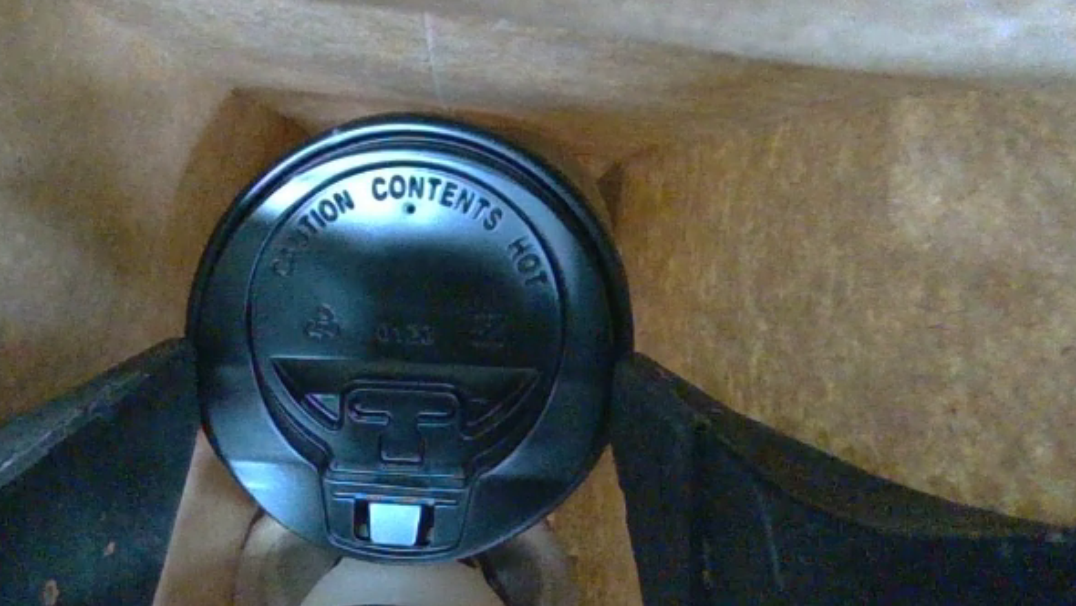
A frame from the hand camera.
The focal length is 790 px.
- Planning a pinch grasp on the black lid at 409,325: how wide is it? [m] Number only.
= 0.076
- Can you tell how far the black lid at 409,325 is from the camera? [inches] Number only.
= 5.5
